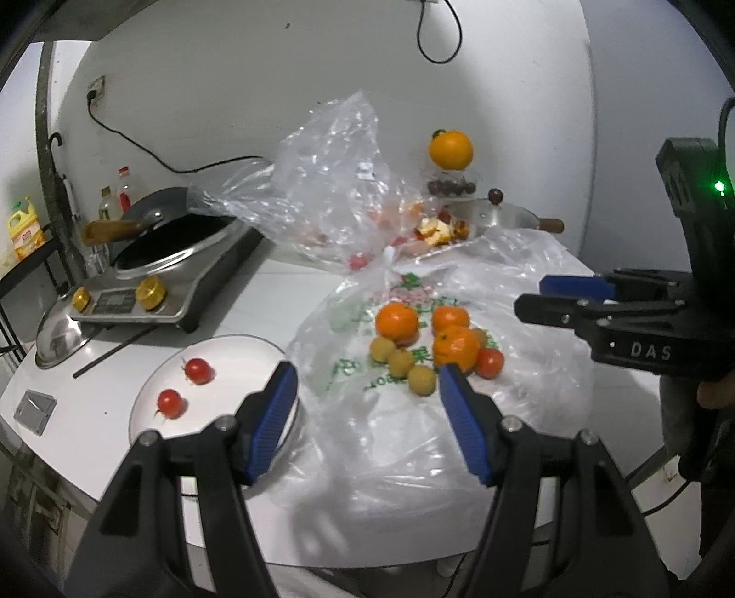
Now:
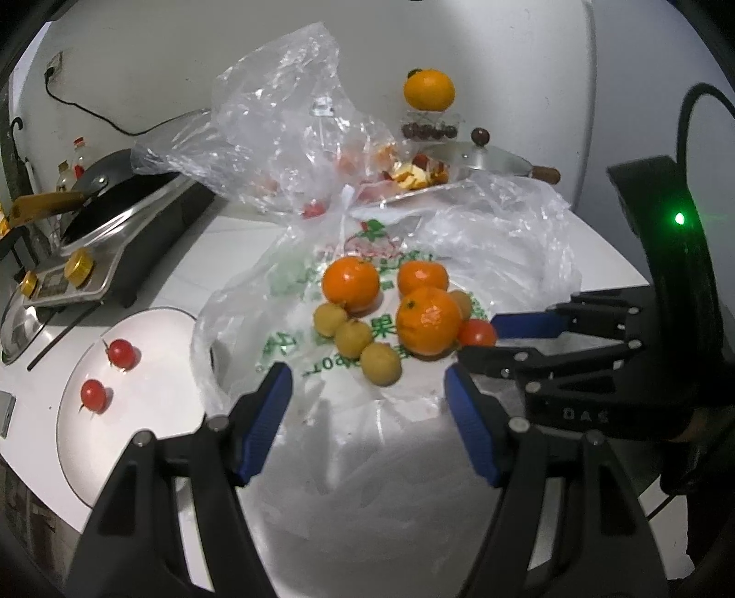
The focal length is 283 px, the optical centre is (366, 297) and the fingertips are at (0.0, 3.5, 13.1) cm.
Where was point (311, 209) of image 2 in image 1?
[358, 260]
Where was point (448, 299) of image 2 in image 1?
[469, 334]
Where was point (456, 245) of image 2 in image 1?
[475, 291]
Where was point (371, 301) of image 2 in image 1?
[412, 336]
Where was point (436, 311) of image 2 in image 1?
[462, 341]
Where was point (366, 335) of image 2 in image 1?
[411, 359]
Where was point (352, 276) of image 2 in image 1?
[400, 317]
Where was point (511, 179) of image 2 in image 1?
[519, 231]
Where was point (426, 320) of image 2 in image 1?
[454, 348]
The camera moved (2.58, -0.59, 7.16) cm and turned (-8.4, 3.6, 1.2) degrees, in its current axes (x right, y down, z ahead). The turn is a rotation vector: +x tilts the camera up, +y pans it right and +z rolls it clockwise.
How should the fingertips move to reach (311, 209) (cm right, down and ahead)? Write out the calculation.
Match in image 1: (358, 260)
Lens distortion: too large to triangulate
Depth by eye ≈ 33.0 cm
Right of the camera ≈ -6.7 cm
Down from the camera ≈ -10.8 cm
From the fingertips = (right, down, depth) - fingertips = (-6.7, -10.8, 33.0) - (0.0, 3.5, 13.1) = (-6.7, -14.3, 19.9) cm
Between the fingers? no
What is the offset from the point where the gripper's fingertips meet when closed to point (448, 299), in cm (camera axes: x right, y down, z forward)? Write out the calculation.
Match in image 1: (469, 334)
Lens distortion: too large to triangulate
Depth by eye ≈ 17.9 cm
Right of the camera ≈ 5.4 cm
Down from the camera ≈ 0.1 cm
From the fingertips = (right, down, depth) - fingertips = (5.4, 0.1, 17.9) - (0.0, 3.5, 13.1) = (5.4, -3.4, 4.8) cm
Between the fingers? no
